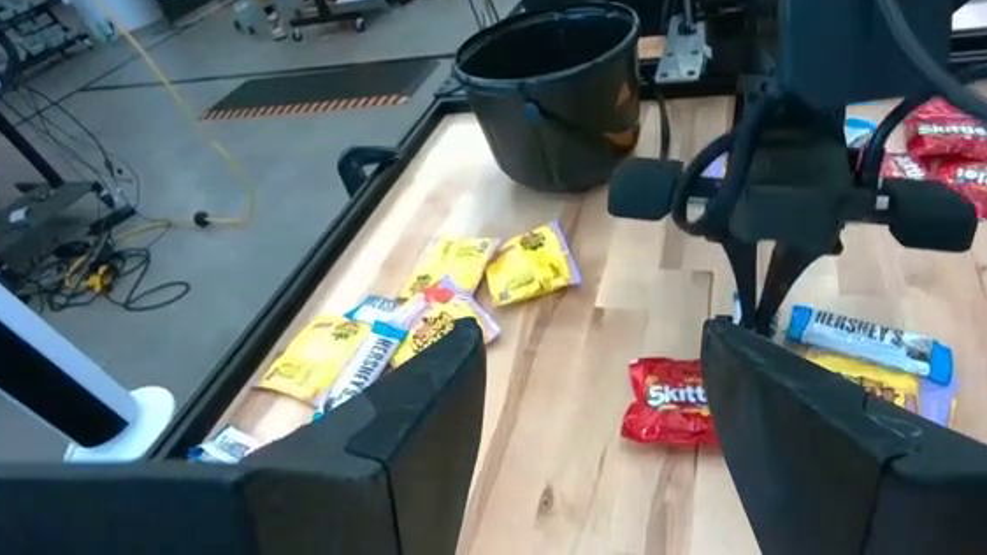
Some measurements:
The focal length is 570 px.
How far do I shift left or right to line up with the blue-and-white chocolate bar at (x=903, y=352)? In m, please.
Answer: right: 0.209 m
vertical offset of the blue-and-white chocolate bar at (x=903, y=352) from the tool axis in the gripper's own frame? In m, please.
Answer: down: 0.125 m
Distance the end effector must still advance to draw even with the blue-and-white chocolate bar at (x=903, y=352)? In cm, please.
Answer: 20.7 cm
